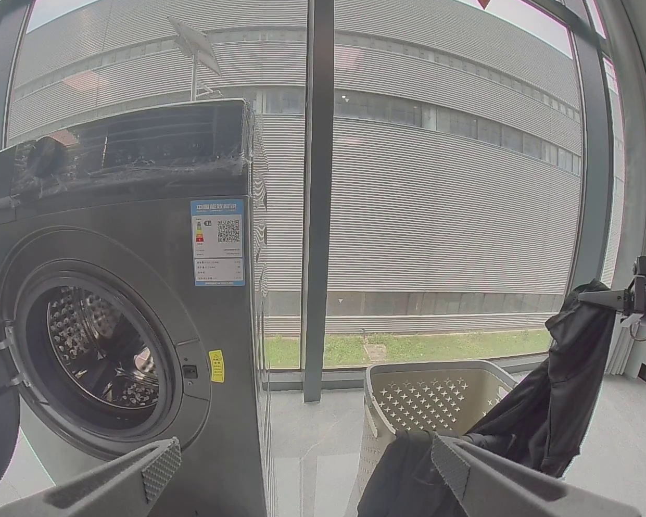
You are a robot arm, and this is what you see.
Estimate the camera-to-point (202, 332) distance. About 34.2cm
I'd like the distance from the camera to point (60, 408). About 32.7cm
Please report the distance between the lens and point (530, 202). About 113.2cm
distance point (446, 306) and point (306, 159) About 85.0cm
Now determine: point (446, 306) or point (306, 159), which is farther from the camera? Point (446, 306)
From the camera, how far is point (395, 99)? About 95.2cm
